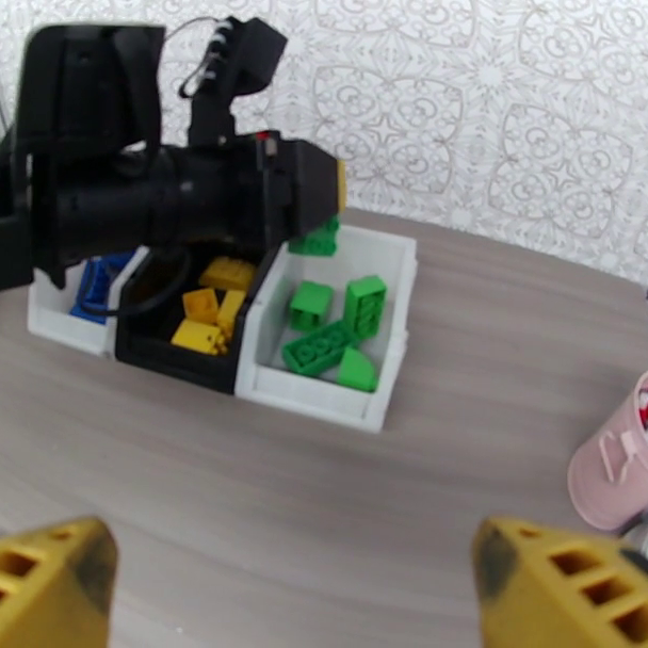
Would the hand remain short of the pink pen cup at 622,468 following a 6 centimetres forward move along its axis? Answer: yes
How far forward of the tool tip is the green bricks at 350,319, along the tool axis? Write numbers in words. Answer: thirty centimetres
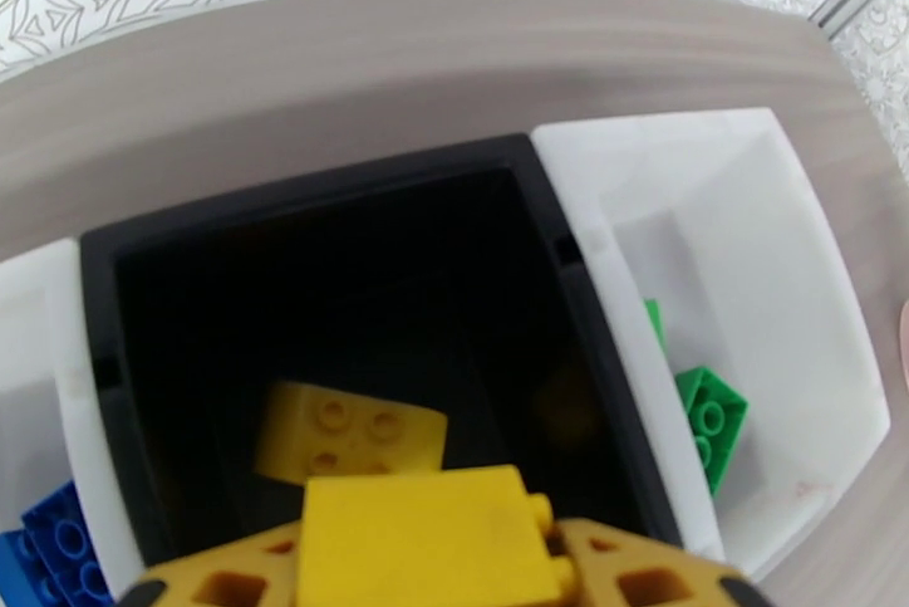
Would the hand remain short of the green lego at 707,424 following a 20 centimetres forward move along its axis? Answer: no
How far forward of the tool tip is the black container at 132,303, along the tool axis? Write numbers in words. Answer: four centimetres
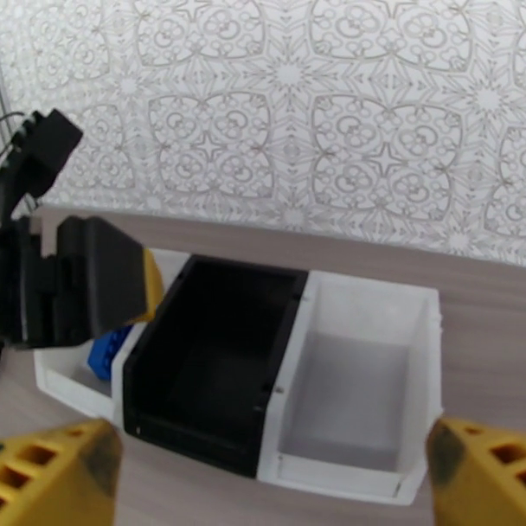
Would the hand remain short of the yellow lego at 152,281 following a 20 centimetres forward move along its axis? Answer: no
